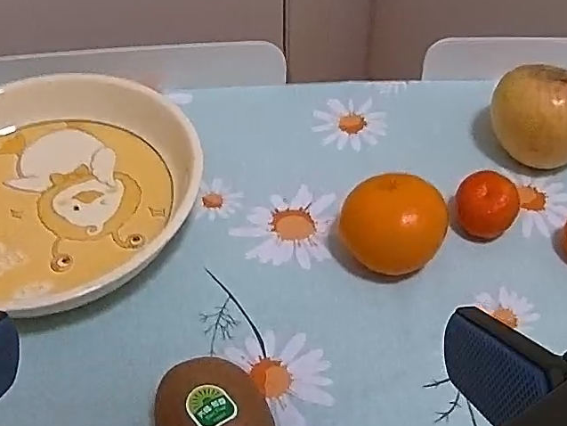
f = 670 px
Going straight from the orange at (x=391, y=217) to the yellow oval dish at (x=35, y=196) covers 0.217 m.
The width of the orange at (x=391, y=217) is 0.056 m.
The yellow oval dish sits 0.404 m from the camera.
